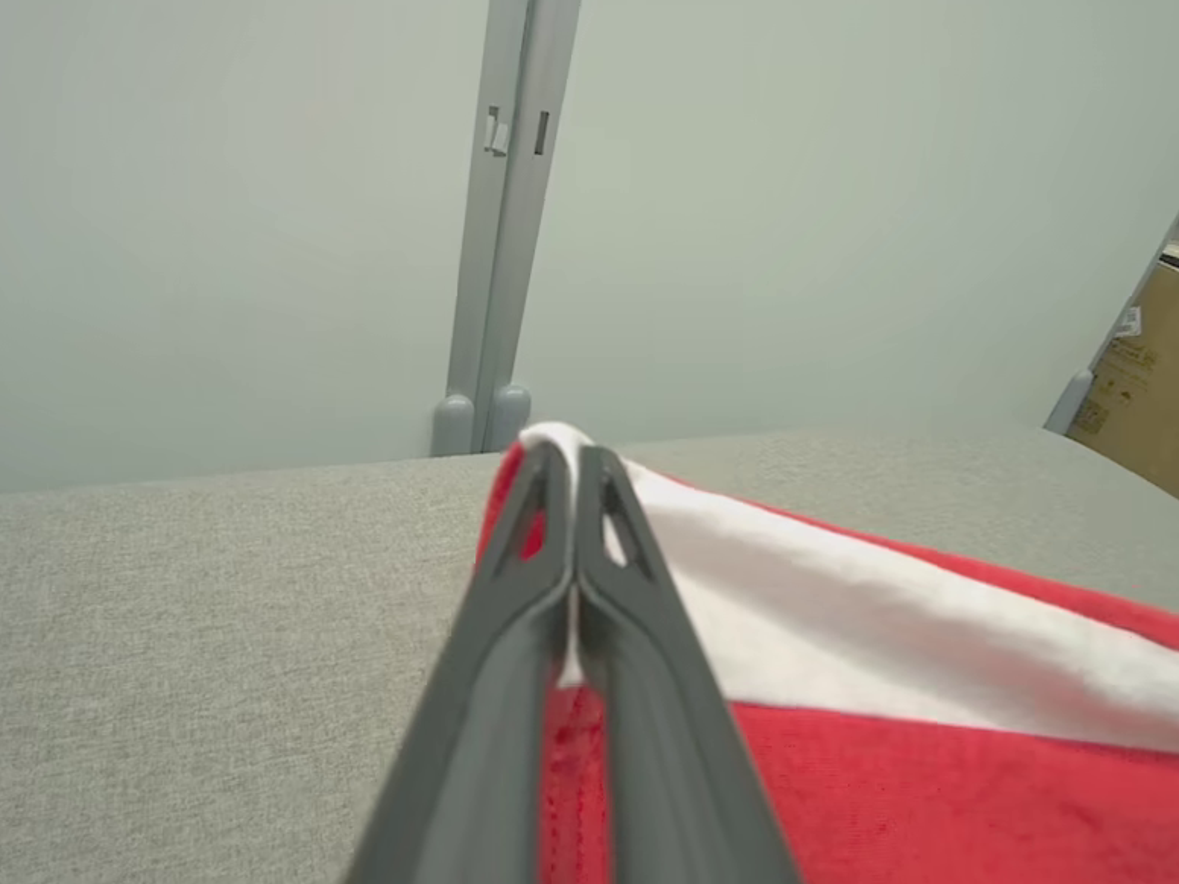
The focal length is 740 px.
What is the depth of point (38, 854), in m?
0.19
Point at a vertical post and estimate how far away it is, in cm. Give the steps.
Pixel: (515, 214)
Edges: (469, 176), (547, 186)
Apparent size = sqrt((547 - 469)**2 + (186 - 176)**2) = 79 px
Physical size ~ 6.7 cm
Distance = focal length * physical size / apparent size = 740 * 6.7 / 79 = 62.8 cm
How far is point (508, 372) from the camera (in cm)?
71.0
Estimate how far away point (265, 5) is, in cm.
47.3
